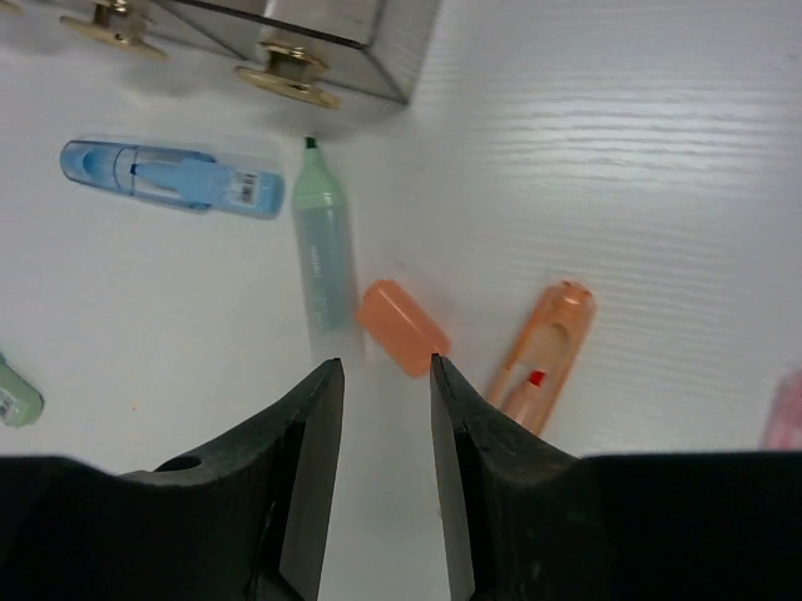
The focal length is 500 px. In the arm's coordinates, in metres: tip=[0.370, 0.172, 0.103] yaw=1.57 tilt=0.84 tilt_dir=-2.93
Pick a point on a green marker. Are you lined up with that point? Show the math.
Green marker: at (318, 199)
Going straight down, the gripper lands at: (425, 341)
Offset right in the picture ~ -0.046 m
Offset up in the picture ~ 0.061 m
Picture right, in the arm's axes = (cos(yaw), sin(yaw)) = (cos(1.57), sin(1.57)) = (0.001, 1.000)
Picture up, in the arm's axes = (-sin(yaw), cos(yaw)) = (-1.000, 0.001)
Move = offset right * picture right + offset up * picture up = -0.046 * (0.001, 1.000) + 0.061 * (-1.000, 0.001) = (-0.061, -0.046) m
New position = tip + move = (0.370, 0.172) + (-0.061, -0.046) = (0.309, 0.126) m
Distance to move = sqrt((-0.061)**2 + (-0.046)**2) = 0.076 m
Lined up (within 0.02 m)? 0.076 >= 0.02, so no
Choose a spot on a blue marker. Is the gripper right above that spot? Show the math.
Blue marker: at (168, 175)
Going straight down, the gripper lands at: (425, 341)
Offset right in the picture ~ -0.120 m
Offset up in the picture ~ 0.076 m
Picture right, in the arm's axes = (cos(yaw), sin(yaw)) = (cos(1.57), sin(1.57)) = (0.001, 1.000)
Picture up, in the arm's axes = (-sin(yaw), cos(yaw)) = (-1.000, 0.001)
Move = offset right * picture right + offset up * picture up = -0.120 * (0.001, 1.000) + 0.076 * (-1.000, 0.001) = (-0.076, -0.120) m
New position = tip + move = (0.370, 0.172) + (-0.076, -0.120) = (0.294, 0.052) m
Distance to move = sqrt((-0.076)**2 + (-0.120)**2) = 0.142 m
Lined up (within 0.02 m)? 0.142 >= 0.02, so no
